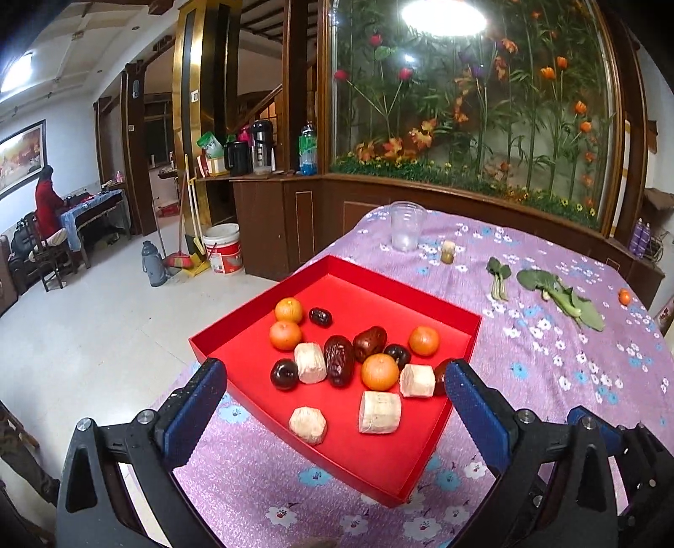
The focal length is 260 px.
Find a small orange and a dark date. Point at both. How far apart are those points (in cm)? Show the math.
Small orange: pixel (380, 372), depth ≈ 21.8 cm
Dark date: pixel (338, 349), depth ≈ 23.6 cm
Offset across the image ≈ 4.1 cm
Depth offset = 23.6 - 21.8 = 1.8 cm
Distance = √(offset across the image² + depth offset²) = √(4.1² + 1.8²) = 4.5 cm
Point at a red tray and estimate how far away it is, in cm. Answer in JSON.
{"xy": [384, 467], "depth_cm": 16.4}
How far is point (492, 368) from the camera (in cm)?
24.9
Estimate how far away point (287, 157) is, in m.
1.480
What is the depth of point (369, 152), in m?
1.348
